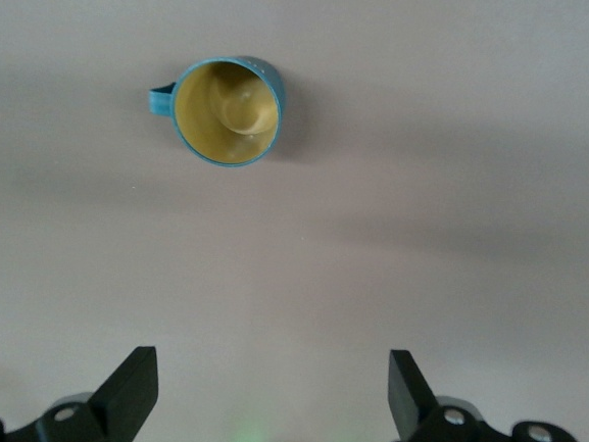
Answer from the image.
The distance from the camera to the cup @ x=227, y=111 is 38.9 centimetres.
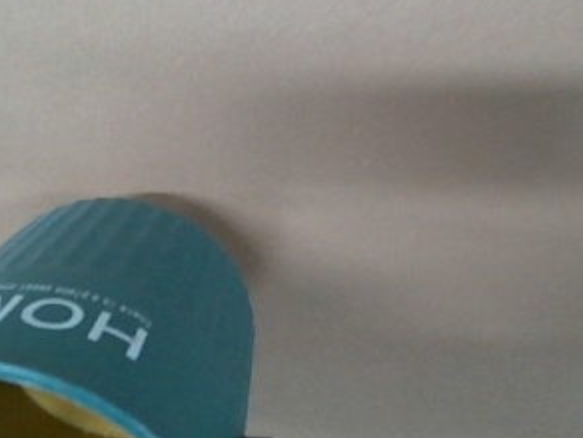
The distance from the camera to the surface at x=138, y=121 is 22.2 centimetres.
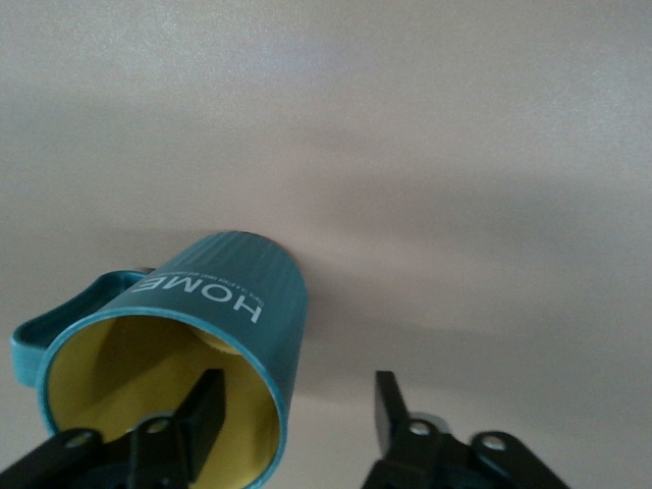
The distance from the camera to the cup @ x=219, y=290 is 13.6 centimetres.
